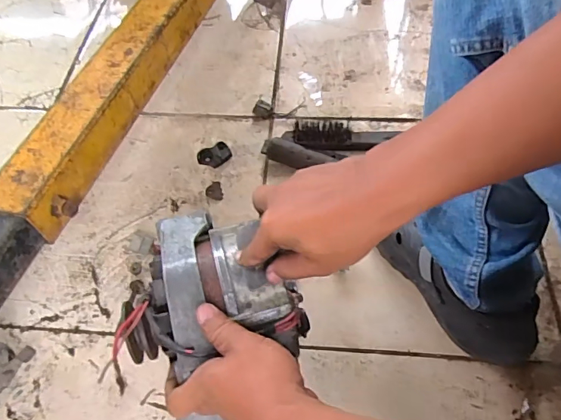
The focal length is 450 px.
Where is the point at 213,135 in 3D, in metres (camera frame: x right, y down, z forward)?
(-0.116, -0.129, 0.786)

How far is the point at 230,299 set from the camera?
15.35 inches

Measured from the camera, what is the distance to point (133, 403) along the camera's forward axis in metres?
0.556

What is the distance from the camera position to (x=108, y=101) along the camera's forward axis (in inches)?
23.81

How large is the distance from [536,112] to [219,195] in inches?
21.04

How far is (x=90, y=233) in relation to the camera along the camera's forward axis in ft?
2.253

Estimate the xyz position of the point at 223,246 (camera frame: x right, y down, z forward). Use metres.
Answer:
(-0.054, 0.035, 0.431)

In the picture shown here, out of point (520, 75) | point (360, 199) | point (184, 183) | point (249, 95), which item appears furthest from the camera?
point (249, 95)

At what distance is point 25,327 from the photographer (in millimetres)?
609

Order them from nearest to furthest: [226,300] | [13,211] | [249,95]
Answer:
[226,300], [13,211], [249,95]

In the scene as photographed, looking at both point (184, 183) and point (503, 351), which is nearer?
point (503, 351)

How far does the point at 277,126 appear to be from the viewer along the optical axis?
2.632 ft

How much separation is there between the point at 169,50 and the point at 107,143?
205mm

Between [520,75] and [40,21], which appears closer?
[520,75]

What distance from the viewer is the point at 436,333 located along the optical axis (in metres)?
0.595

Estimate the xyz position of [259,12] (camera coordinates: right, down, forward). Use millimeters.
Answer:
(-47, -428, 983)

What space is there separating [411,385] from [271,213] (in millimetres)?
361

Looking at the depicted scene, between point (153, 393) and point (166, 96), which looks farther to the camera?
point (166, 96)

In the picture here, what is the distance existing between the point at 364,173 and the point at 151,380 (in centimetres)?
42.1

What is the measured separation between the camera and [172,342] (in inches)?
14.47

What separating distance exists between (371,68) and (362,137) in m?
0.196

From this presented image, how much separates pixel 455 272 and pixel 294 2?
28.53 inches

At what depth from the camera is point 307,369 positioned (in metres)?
0.574
